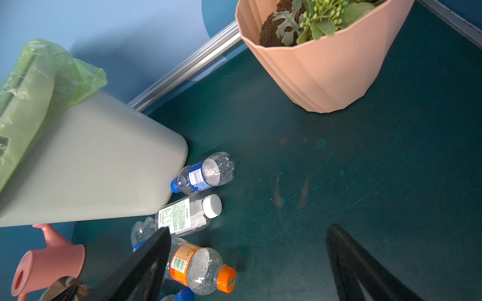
To reach the peach flowerpot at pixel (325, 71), what x, y, z offset in centimeters should be added to the fingertip position? Axes are the camera's: x right, y down, z forward. -> [9.5, -12.1, 9.7]
